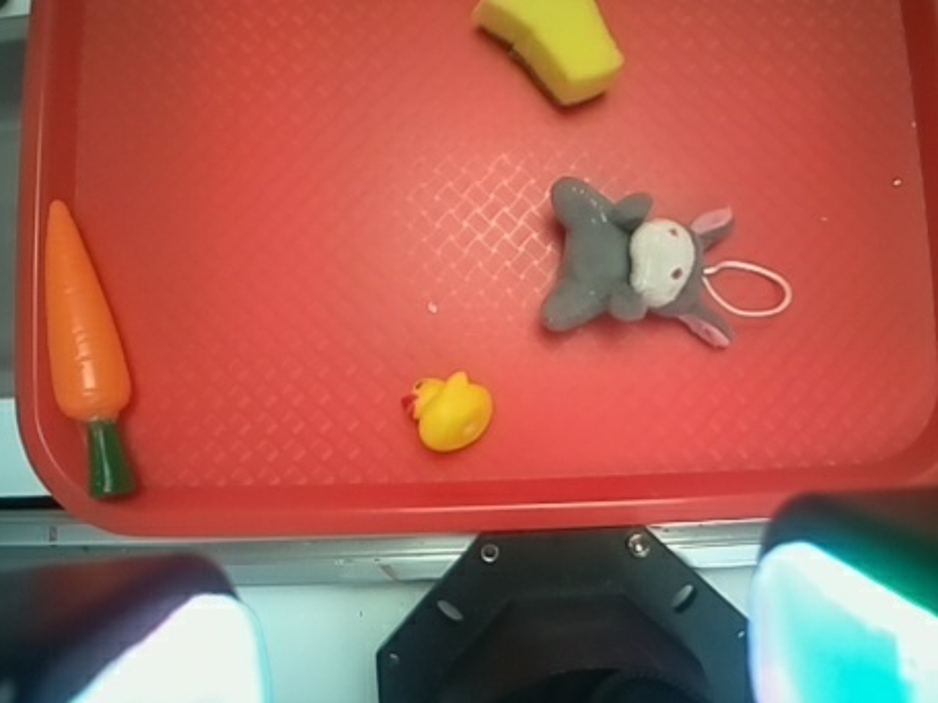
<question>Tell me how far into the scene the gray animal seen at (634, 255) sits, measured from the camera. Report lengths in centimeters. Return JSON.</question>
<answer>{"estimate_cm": 25.7}</answer>
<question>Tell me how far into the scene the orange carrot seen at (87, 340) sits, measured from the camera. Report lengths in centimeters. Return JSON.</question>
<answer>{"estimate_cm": 26.8}</answer>
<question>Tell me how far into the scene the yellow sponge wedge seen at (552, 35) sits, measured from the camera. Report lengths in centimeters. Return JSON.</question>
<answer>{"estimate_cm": 26.9}</answer>
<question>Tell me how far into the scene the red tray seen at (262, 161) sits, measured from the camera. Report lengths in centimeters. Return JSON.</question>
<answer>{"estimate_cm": 29.2}</answer>
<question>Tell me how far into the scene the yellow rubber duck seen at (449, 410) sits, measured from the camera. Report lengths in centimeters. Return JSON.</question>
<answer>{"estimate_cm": 26.3}</answer>
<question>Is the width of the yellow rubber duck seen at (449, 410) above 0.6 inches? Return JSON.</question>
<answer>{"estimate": true}</answer>
